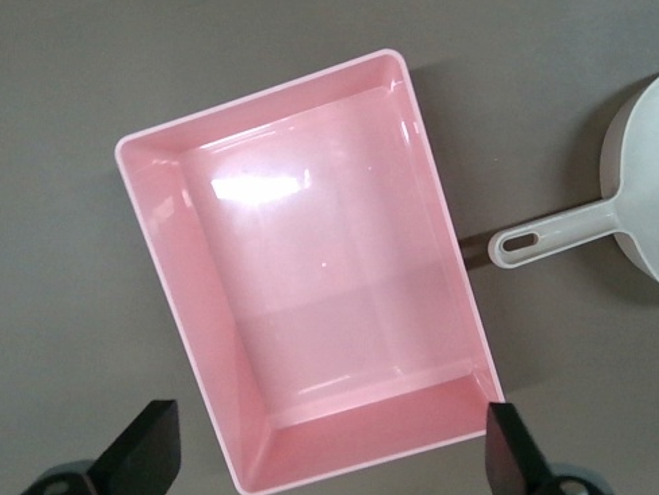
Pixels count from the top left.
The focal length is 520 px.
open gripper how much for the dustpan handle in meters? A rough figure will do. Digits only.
0.03
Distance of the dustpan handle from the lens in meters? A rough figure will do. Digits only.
0.46
